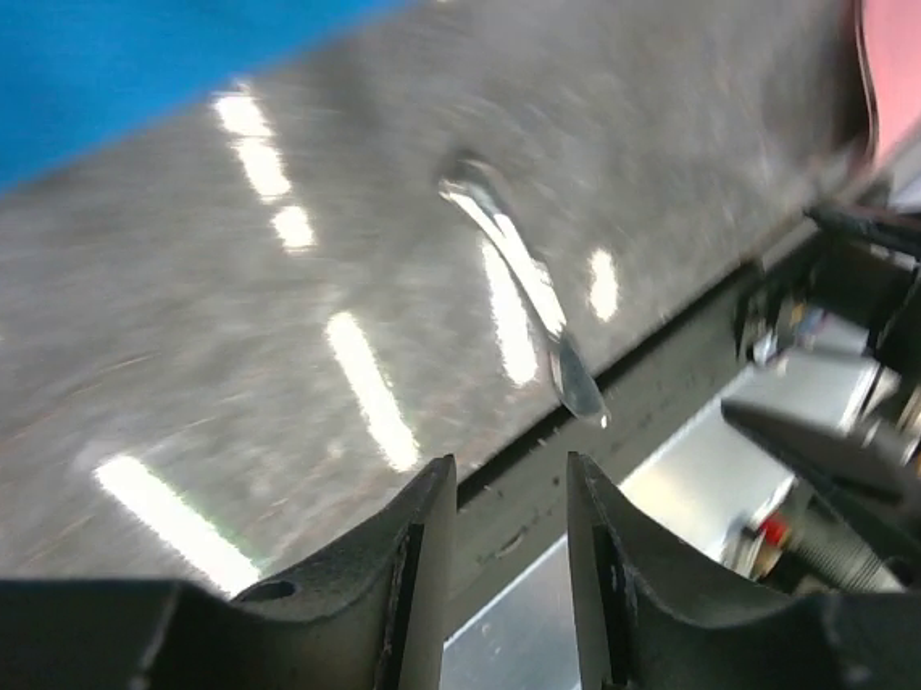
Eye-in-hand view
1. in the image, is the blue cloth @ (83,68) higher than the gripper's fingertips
Yes.
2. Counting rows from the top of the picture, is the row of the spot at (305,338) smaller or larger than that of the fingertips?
The row number is smaller for the spot at (305,338).
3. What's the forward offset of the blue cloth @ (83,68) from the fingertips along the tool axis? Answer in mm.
51mm forward.
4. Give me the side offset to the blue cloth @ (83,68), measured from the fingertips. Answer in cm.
Just about 8.7cm to the left.
